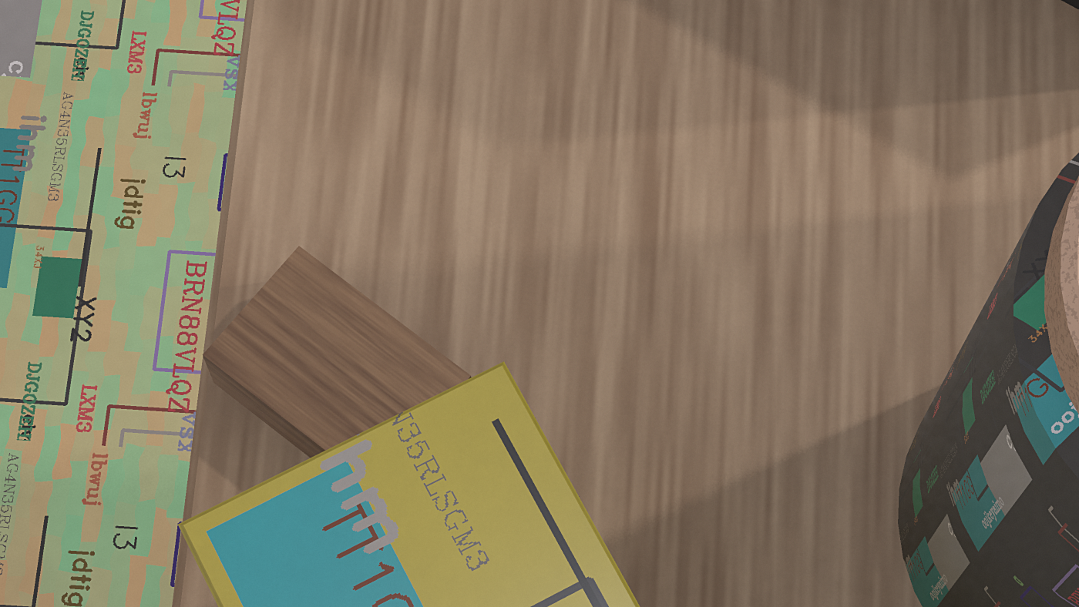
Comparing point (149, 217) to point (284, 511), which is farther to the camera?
point (149, 217)

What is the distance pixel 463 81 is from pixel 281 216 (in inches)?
1.92

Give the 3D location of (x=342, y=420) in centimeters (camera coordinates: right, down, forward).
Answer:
(-3.8, 2.3, 45.0)

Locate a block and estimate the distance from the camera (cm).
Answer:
[324,358], 45.4 cm

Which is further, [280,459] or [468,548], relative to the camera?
[280,459]

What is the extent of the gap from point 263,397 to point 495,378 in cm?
7.2

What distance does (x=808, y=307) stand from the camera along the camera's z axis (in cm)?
47.7

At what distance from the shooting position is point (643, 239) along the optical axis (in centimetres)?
48.2

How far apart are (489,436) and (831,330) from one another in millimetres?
109

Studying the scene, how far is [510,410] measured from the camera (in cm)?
39.4

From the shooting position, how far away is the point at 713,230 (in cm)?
48.3

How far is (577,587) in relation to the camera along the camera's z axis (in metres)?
0.384

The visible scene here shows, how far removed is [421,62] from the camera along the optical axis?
496mm

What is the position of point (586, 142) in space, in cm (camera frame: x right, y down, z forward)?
(1.0, -3.4, 49.0)

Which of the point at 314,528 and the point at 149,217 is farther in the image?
the point at 149,217

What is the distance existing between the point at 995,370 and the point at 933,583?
8.5cm

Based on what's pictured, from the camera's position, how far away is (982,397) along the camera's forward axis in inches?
14.65

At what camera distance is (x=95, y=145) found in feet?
4.328
